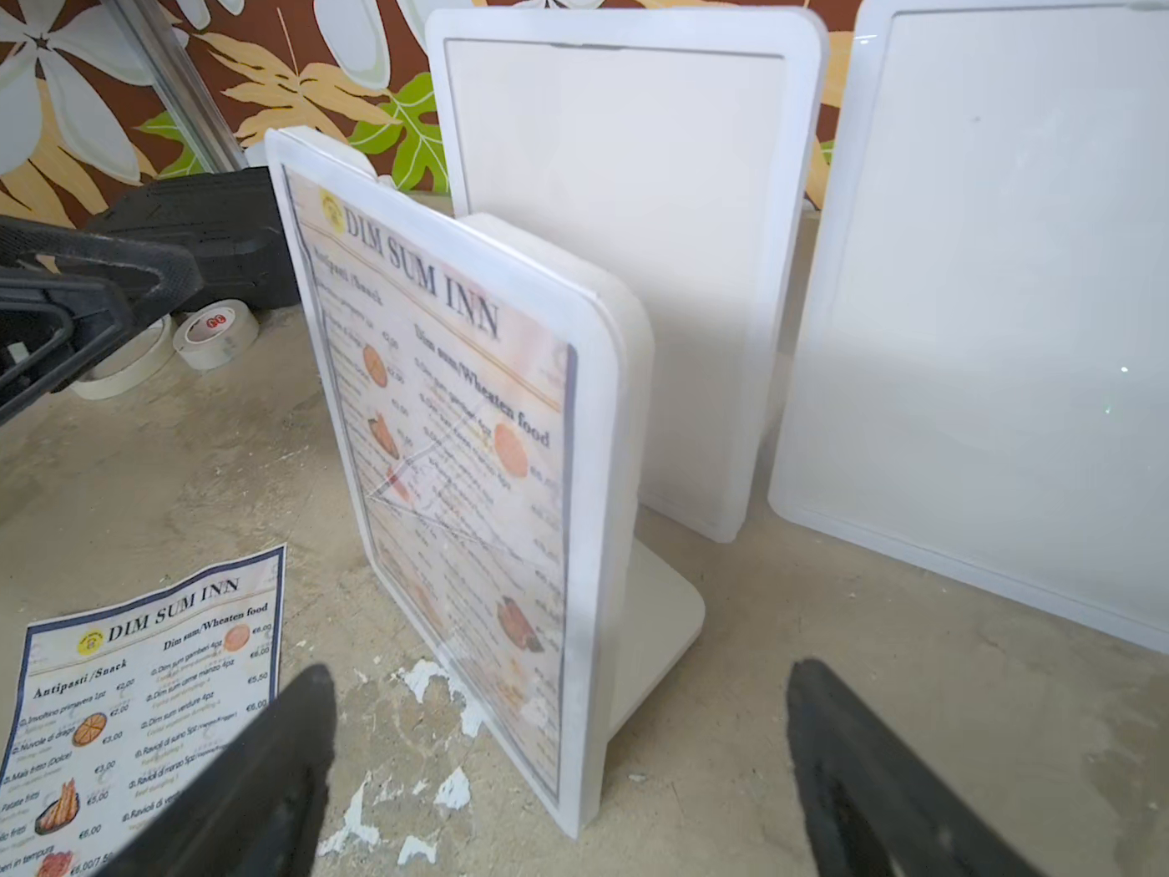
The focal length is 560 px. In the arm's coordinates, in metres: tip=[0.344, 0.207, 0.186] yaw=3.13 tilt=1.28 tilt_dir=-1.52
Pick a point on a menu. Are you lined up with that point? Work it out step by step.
Menu: at (453, 373)
Spot straight below the gripper: (644, 871)
Offset right in the picture ≈ -0.030 m
Offset up in the picture ≈ 0.076 m
Picture right, in the arm's axes = (cos(yaw), sin(yaw)) = (cos(3.13), sin(3.13)) = (-1.000, 0.012)
Picture up, in the arm's axes = (-sin(yaw), cos(yaw)) = (-0.012, -1.000)
Move = offset right × picture right + offset up × picture up = -0.030 × (-1.000, 0.012) + 0.076 × (-0.012, -1.000) = (0.029, -0.076) m
Target = tip + move = (0.344, 0.207) + (0.029, -0.076) = (0.373, 0.131) m
Distance to move = √(0.029² + (-0.076)²) = 0.081 m
Lined up (within 0.02 m)? 0.081 ≥ 0.02, so no
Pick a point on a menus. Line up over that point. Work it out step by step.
Menus: at (147, 680)
Spot straight below the gripper: (644, 871)
Offset right in the picture ≈ -0.257 m
Offset up in the picture ≈ 0.076 m
Picture right, in the arm's axes = (cos(yaw), sin(yaw)) = (cos(3.13), sin(3.13)) = (-1.000, 0.012)
Picture up, in the arm's axes = (-sin(yaw), cos(yaw)) = (-0.012, -1.000)
Move = offset right × picture right + offset up × picture up = -0.257 × (-1.000, 0.012) + 0.076 × (-0.012, -1.000) = (0.256, -0.079) m
Target = tip + move = (0.344, 0.207) + (0.256, -0.079) = (0.600, 0.128) m
Distance to move = √(0.256² + (-0.079)²) = 0.268 m
Lined up to begin with (within 0.02 m)? 0.268 ≥ 0.02, so no
